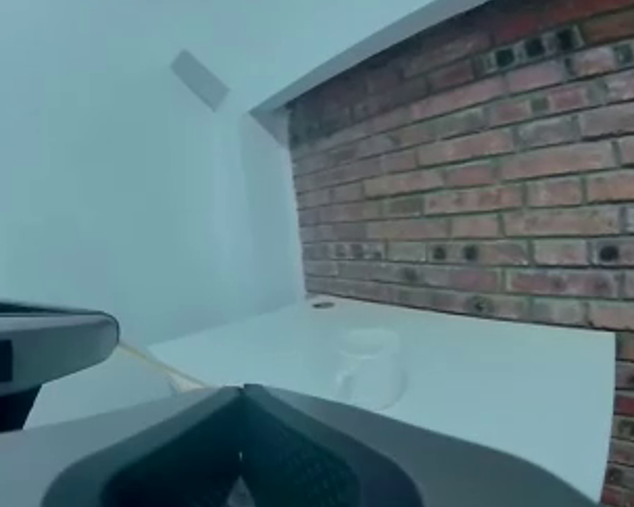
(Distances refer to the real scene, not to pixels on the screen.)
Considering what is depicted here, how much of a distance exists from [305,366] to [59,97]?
1002 mm

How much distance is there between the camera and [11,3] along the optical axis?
0.524 metres

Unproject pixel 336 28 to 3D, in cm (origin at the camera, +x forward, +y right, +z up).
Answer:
(67.4, 6.9, 54.2)

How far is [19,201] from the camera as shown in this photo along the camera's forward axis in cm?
62.2

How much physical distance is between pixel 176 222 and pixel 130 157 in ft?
0.834

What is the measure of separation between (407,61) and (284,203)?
58.0 cm

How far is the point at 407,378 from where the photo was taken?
1.622 ft

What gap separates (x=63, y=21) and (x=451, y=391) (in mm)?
1378

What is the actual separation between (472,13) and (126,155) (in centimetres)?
99.9

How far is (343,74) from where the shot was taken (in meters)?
0.867

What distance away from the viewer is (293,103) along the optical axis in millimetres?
1029

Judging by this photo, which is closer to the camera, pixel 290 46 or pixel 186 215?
pixel 290 46

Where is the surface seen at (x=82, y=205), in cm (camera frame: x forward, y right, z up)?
(74.2, -67.1, 13.8)

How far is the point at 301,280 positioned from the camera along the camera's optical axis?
3.675 feet

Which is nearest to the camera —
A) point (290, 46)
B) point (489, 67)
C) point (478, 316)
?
point (489, 67)

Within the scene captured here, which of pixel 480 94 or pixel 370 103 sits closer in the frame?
pixel 480 94

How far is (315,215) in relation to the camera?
1038mm

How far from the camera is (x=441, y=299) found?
30.41 inches

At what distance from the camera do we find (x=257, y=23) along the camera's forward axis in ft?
2.794

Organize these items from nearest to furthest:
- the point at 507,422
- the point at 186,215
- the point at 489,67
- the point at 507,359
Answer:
the point at 507,422
the point at 507,359
the point at 489,67
the point at 186,215

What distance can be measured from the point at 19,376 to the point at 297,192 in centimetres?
103.0

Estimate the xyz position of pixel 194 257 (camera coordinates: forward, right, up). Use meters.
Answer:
(0.977, -0.397, -0.016)

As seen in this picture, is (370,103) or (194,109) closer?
(370,103)
